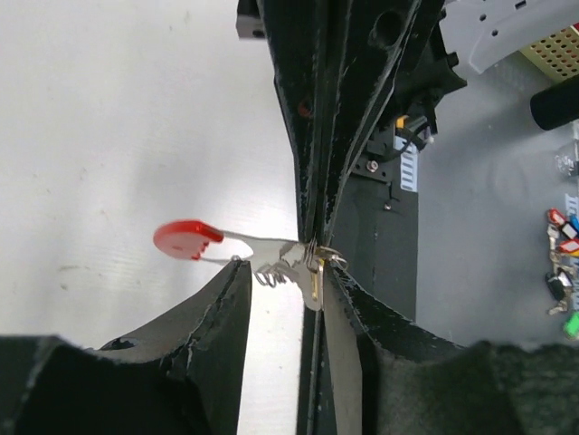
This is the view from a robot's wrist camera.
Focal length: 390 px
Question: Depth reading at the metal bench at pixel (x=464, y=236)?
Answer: 55.5 cm

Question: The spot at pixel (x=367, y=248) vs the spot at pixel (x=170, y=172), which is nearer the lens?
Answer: the spot at pixel (x=170, y=172)

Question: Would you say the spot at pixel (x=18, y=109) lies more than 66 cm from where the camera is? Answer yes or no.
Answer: no

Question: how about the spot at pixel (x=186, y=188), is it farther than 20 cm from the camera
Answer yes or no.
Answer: yes

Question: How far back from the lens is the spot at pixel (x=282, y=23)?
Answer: 11.4 cm

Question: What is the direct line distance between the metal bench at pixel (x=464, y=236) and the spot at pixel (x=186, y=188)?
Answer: 39.0 cm

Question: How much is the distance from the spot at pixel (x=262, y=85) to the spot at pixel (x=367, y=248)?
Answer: 23.1 cm

